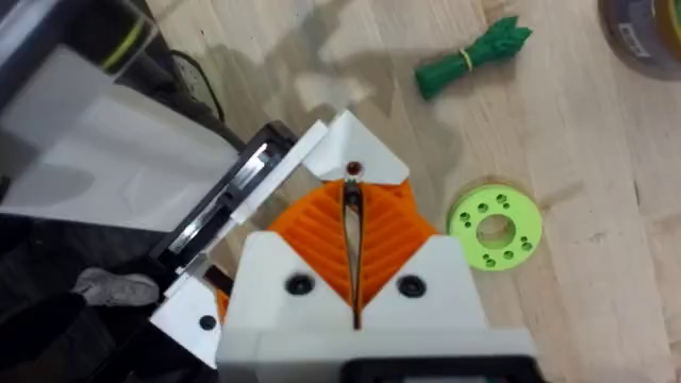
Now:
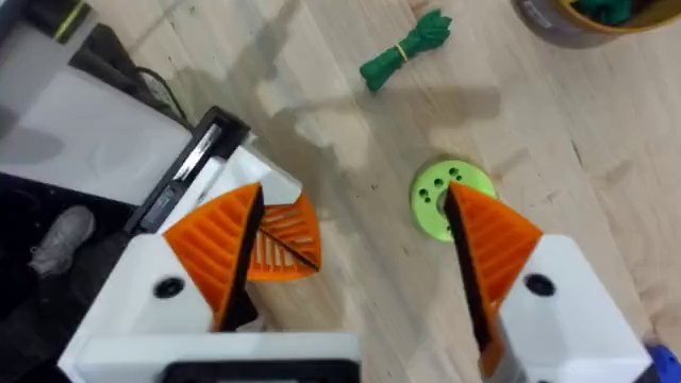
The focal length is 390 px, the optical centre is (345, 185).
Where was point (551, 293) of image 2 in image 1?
on the gripper
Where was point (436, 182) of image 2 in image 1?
[480, 207]
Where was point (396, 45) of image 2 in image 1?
[461, 51]
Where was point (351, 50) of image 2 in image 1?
[408, 49]
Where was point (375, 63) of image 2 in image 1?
[434, 69]
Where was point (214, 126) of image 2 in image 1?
[264, 145]
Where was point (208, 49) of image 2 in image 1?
[246, 27]
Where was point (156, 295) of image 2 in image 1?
on the gripper
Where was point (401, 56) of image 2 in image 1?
[466, 66]
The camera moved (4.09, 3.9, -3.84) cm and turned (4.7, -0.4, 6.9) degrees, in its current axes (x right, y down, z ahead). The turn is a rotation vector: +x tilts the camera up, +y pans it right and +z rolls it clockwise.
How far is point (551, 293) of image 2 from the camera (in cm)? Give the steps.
Same point in image 1: it moves with the camera, so can't triangulate
Depth by eye ≈ 11.4 cm
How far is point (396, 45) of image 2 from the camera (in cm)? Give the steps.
Same point in image 1: (461, 51)
Lens distortion: small
With the camera's turn undone = (461, 51) rotated by (-4.7, 0.4, -6.9) degrees = (446, 73)
Shift in x = 446 - 396 = 50 px
Pixels from centre = 446 - 345 = 101 px
Depth = (focal length · move right - pixels from centre · move ahead) / shift = (390 · 4.09 - 101 · (-3.84)) / 50 = (1595.1 - (-387.84)) / 50 = 1982.94 / 50 = 39.7 cm
